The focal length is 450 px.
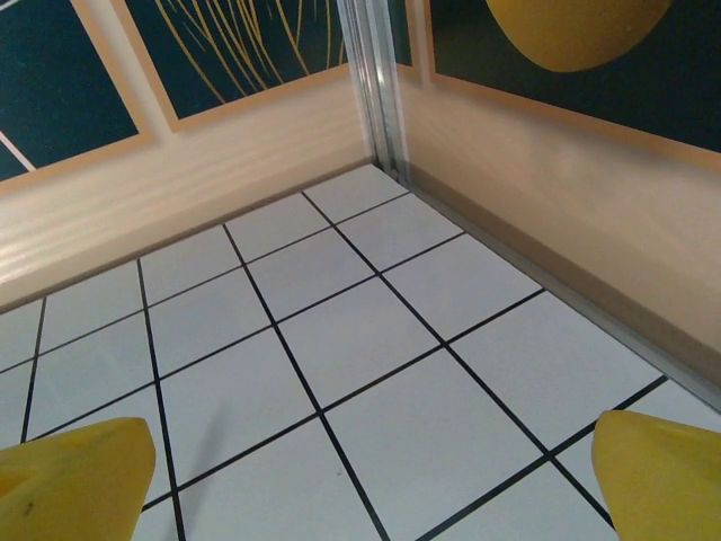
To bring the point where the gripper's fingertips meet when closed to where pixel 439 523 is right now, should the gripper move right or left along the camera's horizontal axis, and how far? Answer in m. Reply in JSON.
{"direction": "right", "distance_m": 0.040}

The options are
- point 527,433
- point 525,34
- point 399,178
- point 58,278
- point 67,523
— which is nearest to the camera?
point 67,523

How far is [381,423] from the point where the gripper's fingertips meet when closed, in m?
0.199

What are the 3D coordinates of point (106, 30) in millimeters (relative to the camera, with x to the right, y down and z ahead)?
(-240, -231, 417)

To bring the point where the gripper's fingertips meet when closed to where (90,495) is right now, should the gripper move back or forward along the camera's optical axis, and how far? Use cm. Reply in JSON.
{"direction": "back", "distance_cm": 2.0}

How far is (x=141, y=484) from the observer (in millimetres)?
89

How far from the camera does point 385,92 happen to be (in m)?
0.536

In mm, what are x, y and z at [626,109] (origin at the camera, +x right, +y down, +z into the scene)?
(174, -108, 287)

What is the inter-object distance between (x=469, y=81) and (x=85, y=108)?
1.235 ft

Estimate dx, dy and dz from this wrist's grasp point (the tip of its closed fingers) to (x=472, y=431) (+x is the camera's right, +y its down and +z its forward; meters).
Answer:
(0.065, 0.059, 0.173)

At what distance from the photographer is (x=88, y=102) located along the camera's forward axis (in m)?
0.436

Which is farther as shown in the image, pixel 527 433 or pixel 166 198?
pixel 166 198

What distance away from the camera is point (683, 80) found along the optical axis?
251 millimetres

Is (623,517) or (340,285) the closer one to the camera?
(623,517)

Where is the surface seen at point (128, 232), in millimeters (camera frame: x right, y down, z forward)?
(-266, -49, 510)

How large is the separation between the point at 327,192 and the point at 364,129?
0.117m

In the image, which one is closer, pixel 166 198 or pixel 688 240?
pixel 688 240

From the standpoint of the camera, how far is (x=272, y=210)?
517mm

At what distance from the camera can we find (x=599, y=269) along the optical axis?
36.0cm

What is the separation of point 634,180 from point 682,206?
0.035 meters

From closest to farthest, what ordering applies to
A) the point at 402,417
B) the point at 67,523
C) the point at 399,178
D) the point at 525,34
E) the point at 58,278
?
the point at 67,523 < the point at 402,417 < the point at 525,34 < the point at 58,278 < the point at 399,178

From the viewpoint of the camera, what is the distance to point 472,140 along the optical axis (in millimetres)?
445

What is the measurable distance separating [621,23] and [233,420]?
35.6cm

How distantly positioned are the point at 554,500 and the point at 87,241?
1.673 feet

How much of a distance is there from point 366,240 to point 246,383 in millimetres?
182

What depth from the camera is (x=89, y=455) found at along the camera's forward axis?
7.4 centimetres

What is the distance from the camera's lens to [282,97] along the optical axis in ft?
1.693
